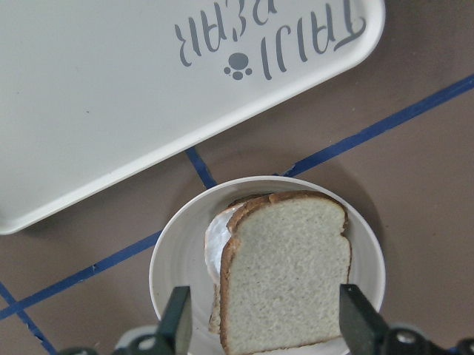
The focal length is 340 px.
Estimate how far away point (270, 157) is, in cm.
28.5
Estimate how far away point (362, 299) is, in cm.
14.5
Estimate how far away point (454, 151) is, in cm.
27.5
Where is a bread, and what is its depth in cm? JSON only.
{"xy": [285, 262], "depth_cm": 26.7}
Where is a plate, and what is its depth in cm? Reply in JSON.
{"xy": [176, 265], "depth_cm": 30.7}
